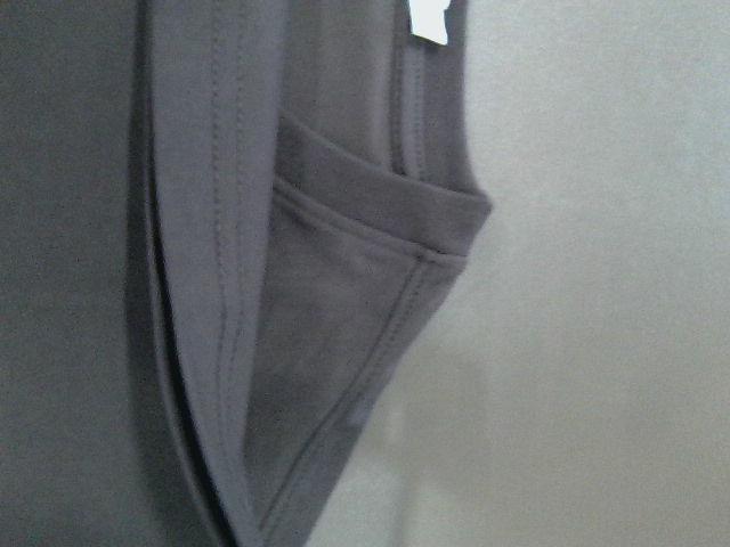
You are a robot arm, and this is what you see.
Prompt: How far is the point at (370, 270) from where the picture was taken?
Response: about 156 mm

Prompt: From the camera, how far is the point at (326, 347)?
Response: about 154 mm

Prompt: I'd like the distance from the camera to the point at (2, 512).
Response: about 136 mm

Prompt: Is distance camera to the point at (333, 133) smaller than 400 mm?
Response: yep

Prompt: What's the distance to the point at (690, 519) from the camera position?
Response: about 199 mm

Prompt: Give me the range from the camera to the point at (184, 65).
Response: about 139 mm

